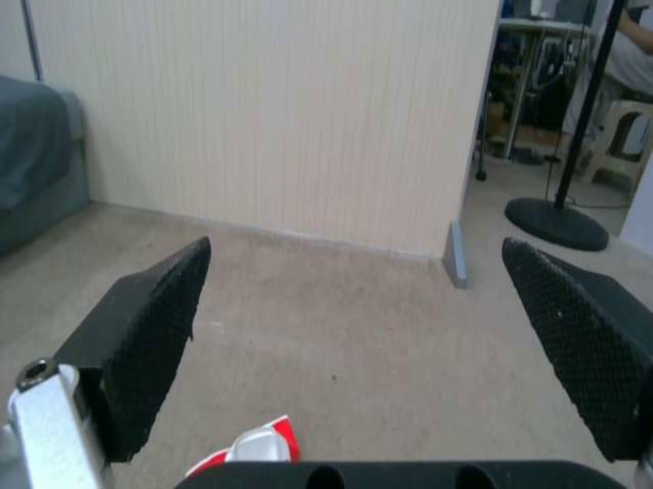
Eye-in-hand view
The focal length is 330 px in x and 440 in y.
**Question:** Could you estimate how far point column 620, row 66 is from the camera? I need it in inches.
**Answer:** 89.6in

**Question:** Estimate depth: the cup at column 255, row 445. I need it in inches.
**Answer:** 18.0in

**Question:** Give me the range from the camera to point column 392, row 389. I need it in inches.
**Answer:** 25.8in

**Question:** From where this photo was taken, how far away is point column 30, row 203? I need it in inches.
**Answer:** 36.7in

**Question:** I need to know if point column 438, row 129 is closer than 50in to the camera. Reply YES or NO.
**Answer:** YES

